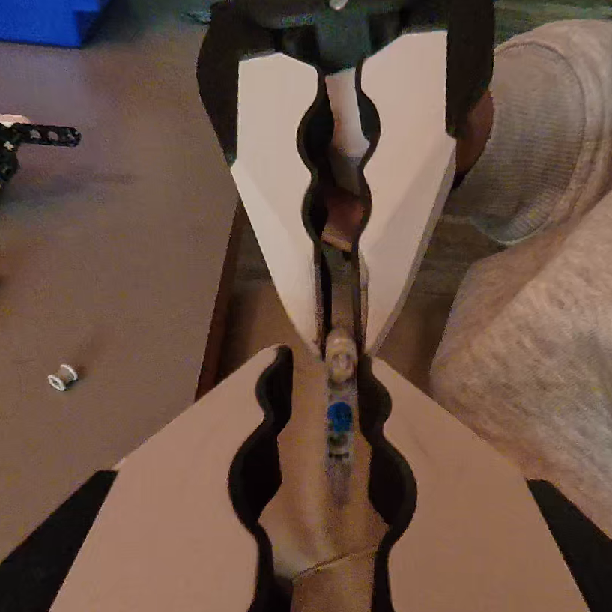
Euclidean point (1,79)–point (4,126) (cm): 16
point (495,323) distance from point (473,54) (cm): 8
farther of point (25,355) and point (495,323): point (25,355)
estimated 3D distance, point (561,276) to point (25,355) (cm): 20
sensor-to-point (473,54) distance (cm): 19
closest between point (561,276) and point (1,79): point (561,276)
